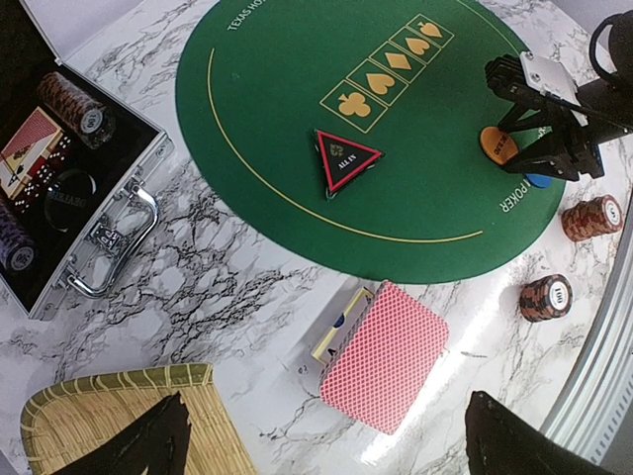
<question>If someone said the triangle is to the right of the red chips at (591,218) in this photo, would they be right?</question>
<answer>no</answer>
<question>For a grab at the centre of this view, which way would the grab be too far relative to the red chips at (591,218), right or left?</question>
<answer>left</answer>
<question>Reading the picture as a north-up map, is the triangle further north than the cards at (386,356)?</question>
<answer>yes</answer>
